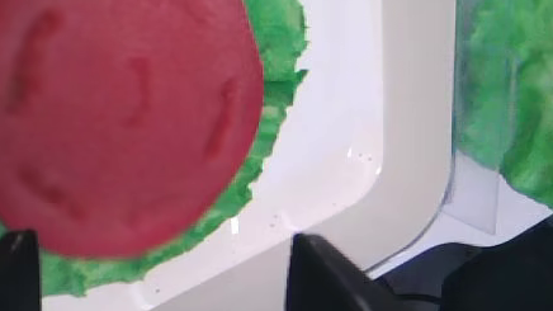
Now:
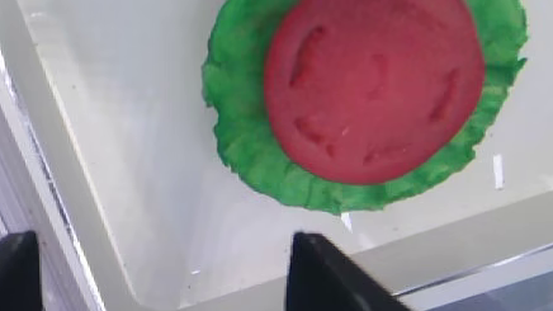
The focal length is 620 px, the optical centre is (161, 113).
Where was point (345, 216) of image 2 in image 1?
[93, 292]
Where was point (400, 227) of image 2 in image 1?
[163, 290]
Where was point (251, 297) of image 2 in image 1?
out of view
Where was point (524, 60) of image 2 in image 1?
[303, 72]
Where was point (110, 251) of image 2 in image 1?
out of view
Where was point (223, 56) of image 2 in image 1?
out of view
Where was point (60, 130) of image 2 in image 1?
out of view
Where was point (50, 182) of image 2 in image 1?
out of view
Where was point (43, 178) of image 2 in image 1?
out of view
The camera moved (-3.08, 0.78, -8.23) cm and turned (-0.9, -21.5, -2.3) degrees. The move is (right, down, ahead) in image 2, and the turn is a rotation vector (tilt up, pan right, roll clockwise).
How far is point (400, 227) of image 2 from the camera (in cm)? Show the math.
In image 1: (163, 290)
Lens distortion: small
Corrected for the turn = (163, 290) rotated by (0.9, 21.5, 2.3) degrees = (399, 297)
Parallax in y = 297 - 227 = 70 px
Pixels from centre = 297 - 113 = 184 px
Depth = (focal length * move down - pixels from centre * move ahead) / parallax = (620 * 0.78 - 184 * (-8.23)) / 70 = (483.6 - (-1514.32)) / 70 = 1997.92 / 70 = 28.5 cm
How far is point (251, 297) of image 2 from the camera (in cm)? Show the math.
In image 1: out of view, so can't triangulate
Depth: about 28.8 cm
